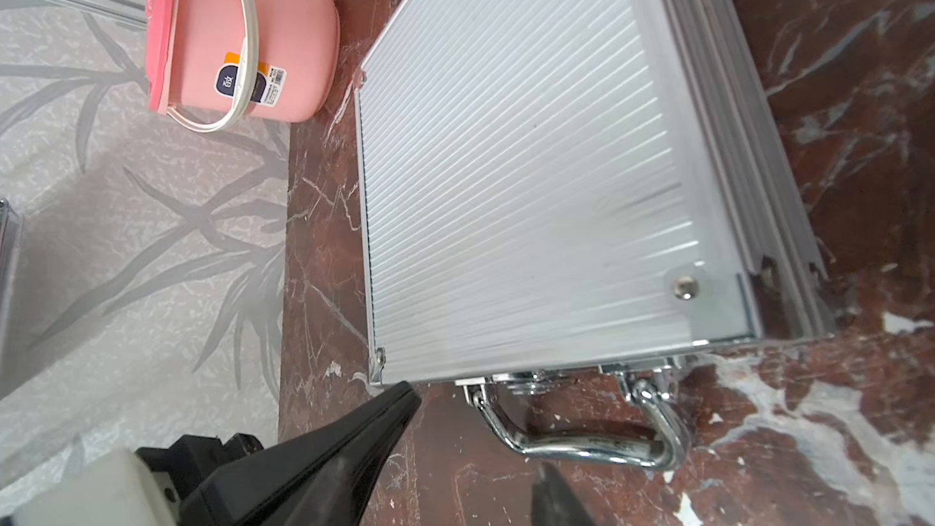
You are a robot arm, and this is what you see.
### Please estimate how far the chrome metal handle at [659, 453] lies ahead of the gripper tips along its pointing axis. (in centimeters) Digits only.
5.4

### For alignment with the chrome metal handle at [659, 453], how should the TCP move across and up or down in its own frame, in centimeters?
8.8 to the right and 6.0 down

